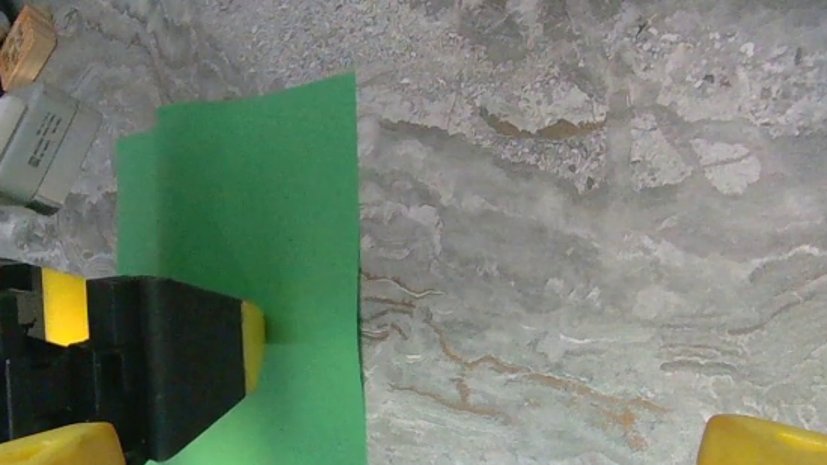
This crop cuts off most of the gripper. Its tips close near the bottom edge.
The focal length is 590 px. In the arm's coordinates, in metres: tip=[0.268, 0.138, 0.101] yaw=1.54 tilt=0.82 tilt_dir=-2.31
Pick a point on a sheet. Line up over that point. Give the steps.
Sheet: pixel (255, 211)
Spot straight below the gripper: (611, 366)
Gap right in the picture ~ -0.152 m
Gap up in the picture ~ 0.052 m
Picture right, in the arm's axes = (cos(yaw), sin(yaw)) = (cos(1.54), sin(1.54)) = (0.031, 1.000)
Picture up, in the arm's axes = (-sin(yaw), cos(yaw)) = (-1.000, 0.031)
Move = gap right * picture right + gap up * picture up = -0.152 * (0.031, 1.000) + 0.052 * (-1.000, 0.031) = (-0.057, -0.150) m
Goal = tip + move = (0.268, 0.138) + (-0.057, -0.150) = (0.211, -0.012) m
Length of the move = sqrt((-0.057)**2 + (-0.150)**2) = 0.160 m
Already lined up (within 0.02 m)? 0.160 >= 0.02, so no
